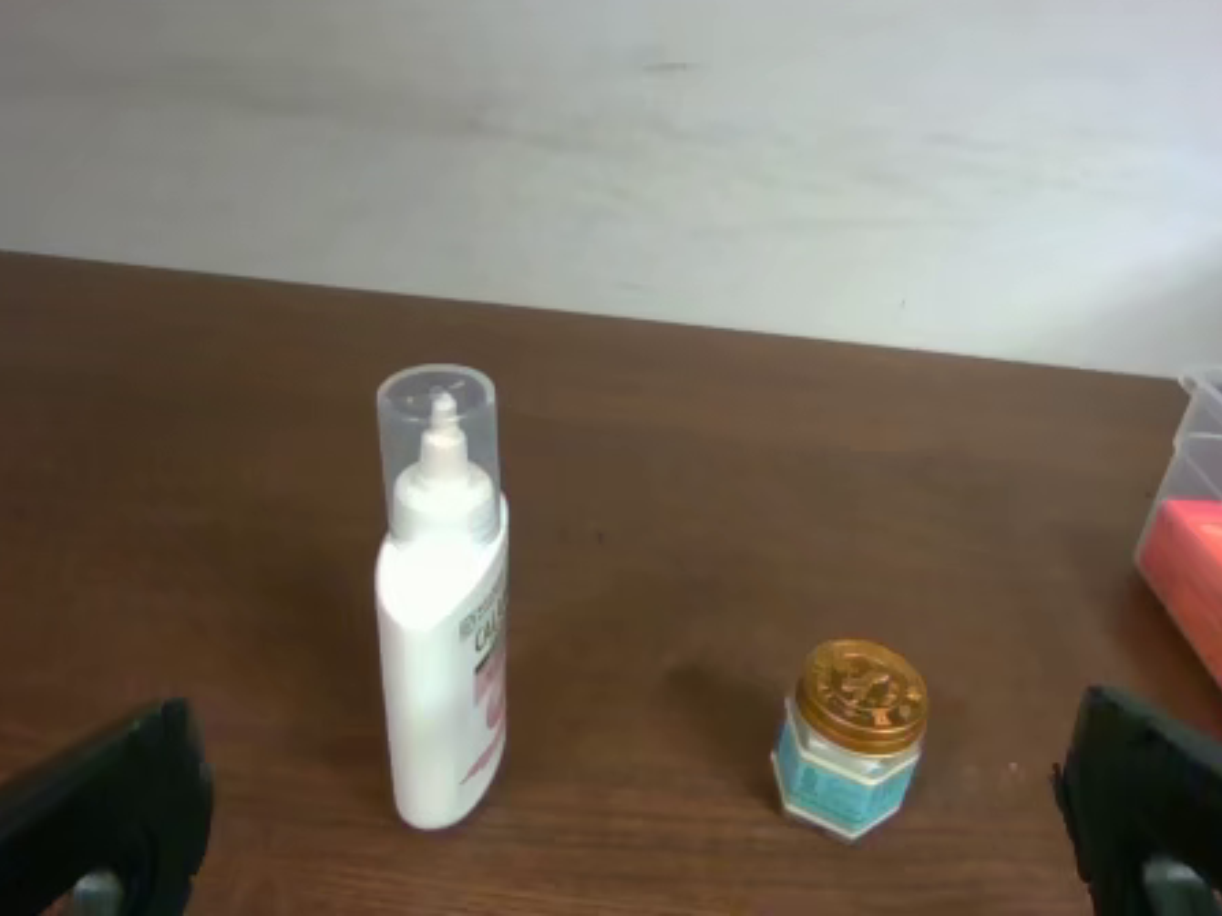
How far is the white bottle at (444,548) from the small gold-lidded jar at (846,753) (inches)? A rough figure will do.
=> 5 inches
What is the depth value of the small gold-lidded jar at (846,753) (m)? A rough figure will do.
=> 0.26 meters
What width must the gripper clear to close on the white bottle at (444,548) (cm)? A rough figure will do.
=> 3 centimeters
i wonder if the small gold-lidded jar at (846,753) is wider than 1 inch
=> yes
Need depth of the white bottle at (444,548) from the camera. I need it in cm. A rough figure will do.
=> 23 centimeters
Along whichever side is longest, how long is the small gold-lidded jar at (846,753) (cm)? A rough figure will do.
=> 6 centimeters
